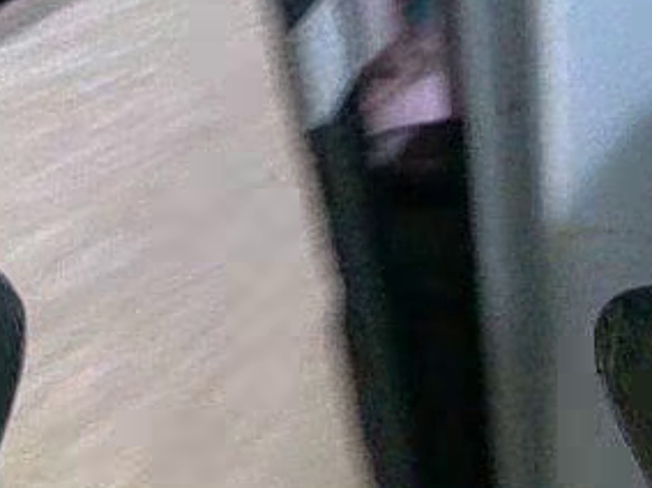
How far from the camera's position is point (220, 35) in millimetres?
357

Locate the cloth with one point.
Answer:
(42,344)

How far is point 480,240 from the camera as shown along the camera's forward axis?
0.649m

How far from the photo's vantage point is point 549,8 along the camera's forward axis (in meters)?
0.539

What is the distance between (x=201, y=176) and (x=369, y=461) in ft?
0.789

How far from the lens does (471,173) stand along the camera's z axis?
618mm

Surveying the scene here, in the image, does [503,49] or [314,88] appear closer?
[314,88]

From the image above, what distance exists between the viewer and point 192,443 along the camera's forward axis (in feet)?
1.125

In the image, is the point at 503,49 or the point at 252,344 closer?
the point at 252,344

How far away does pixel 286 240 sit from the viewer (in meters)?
0.408

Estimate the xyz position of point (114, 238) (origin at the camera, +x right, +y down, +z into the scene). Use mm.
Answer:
(-68, -2, 296)

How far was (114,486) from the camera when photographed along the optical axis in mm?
300

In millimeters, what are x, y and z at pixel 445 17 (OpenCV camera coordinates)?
(70, -134, 561)

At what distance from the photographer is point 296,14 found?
0.417 metres

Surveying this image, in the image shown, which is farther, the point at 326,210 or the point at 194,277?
the point at 326,210

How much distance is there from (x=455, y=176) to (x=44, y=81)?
0.401 meters

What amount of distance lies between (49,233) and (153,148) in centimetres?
5.9
